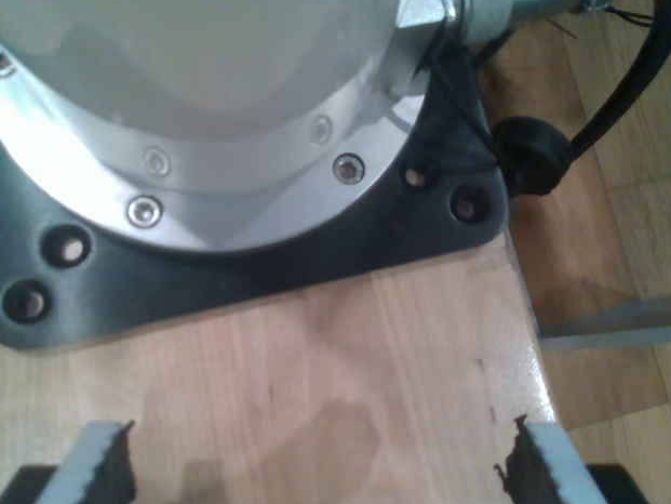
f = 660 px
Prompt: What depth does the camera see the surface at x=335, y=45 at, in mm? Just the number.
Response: 117

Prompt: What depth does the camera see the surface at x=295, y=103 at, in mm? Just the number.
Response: 130

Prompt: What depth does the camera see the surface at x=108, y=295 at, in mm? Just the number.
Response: 175

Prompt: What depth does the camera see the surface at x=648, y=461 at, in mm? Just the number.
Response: 949

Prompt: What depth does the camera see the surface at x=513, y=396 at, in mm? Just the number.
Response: 188

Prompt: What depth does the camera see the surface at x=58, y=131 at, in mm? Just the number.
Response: 169

